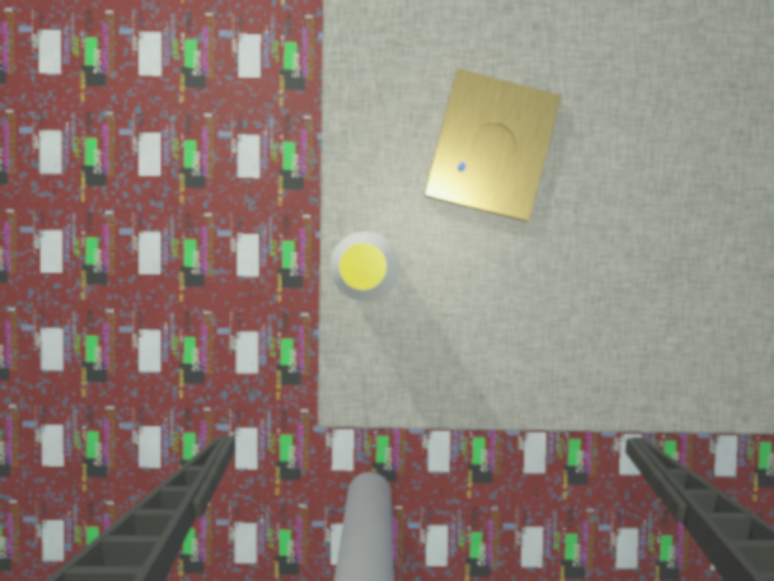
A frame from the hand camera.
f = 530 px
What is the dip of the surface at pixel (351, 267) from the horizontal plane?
about 0 deg
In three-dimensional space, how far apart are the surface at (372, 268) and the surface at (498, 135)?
about 208 millimetres
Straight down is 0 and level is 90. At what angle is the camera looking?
about 2 deg
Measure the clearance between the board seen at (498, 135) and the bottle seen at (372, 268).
about 56 millimetres
